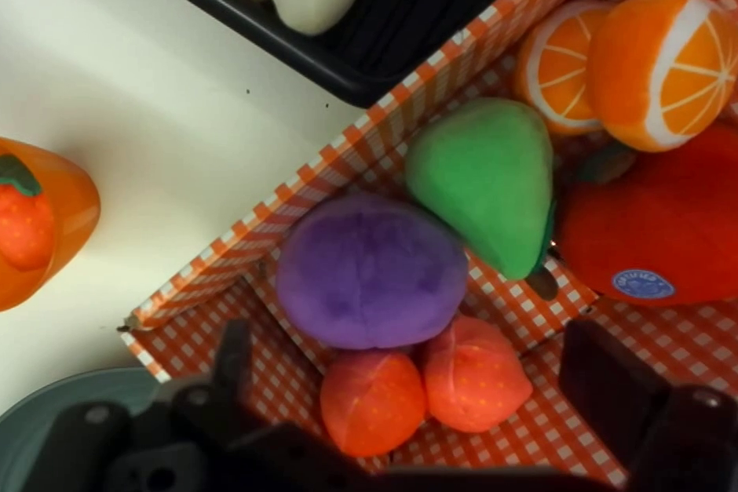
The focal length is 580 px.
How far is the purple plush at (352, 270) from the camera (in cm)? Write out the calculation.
Actual span ≈ 8.2 cm
Edge pixels: (282, 250), (460, 301)
Span in the image = √((460 - 282)² + (301 - 250)²) = 185 px
Distance from the camera = focal length × actual span / span in the image = 580 × 8.2 / 185 = 25.7 cm
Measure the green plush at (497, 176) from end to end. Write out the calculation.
Actual span ≈ 6.8 cm
Edge pixels: (439, 121), (551, 227)
Span in the image = √((551 - 439)² + (227 - 121)²) = 154 px
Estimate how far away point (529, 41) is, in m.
0.247
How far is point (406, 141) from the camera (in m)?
0.291
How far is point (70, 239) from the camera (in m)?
0.264
